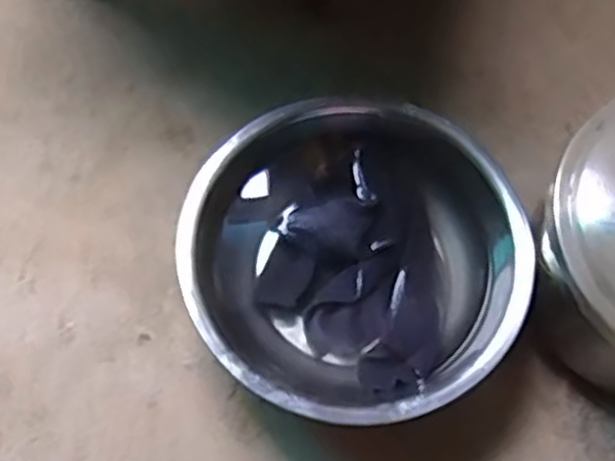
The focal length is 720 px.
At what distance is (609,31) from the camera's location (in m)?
0.865

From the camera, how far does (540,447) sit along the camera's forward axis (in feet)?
2.253

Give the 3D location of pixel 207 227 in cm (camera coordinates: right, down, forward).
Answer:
(-9.2, -0.3, 65.7)

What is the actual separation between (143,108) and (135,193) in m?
0.099

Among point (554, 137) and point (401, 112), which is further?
point (554, 137)

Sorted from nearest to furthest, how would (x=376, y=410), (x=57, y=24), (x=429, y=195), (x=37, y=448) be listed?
1. (x=376, y=410)
2. (x=37, y=448)
3. (x=429, y=195)
4. (x=57, y=24)

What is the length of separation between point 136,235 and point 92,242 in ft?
0.150

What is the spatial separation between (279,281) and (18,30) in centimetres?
43.6

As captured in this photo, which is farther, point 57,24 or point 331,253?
point 57,24

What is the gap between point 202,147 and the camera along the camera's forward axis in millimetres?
779

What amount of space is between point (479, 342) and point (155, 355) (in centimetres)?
31.0

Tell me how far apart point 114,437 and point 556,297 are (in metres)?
0.428

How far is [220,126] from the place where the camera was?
78.9cm

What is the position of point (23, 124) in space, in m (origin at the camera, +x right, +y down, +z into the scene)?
(-0.313, -0.117, 0.787)

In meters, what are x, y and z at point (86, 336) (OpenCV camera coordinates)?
(-0.219, 0.105, 0.709)

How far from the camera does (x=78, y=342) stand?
707 millimetres

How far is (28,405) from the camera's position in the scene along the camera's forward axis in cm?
68.0

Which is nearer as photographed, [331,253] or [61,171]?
[331,253]

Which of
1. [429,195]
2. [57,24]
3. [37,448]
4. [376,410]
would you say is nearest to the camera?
[376,410]

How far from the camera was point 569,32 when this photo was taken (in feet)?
2.850

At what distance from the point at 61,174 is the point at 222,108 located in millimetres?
188

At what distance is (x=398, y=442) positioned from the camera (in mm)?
684

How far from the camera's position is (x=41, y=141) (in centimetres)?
78.2
